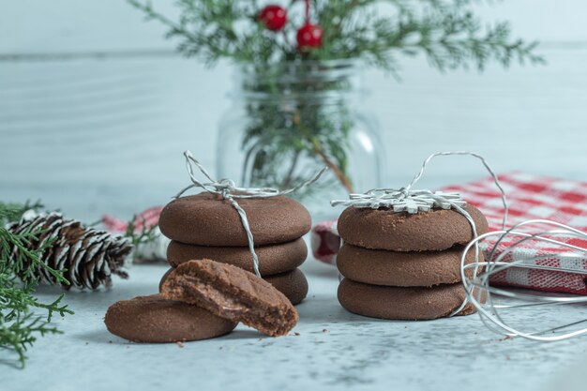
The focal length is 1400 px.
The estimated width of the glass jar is 0.09 metres.
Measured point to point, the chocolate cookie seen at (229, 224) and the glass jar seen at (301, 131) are 0.18 metres apart.
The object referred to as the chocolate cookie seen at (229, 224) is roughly 0.06 metres long.
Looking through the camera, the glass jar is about 0.73 metres away.
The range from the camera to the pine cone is 0.60 metres.
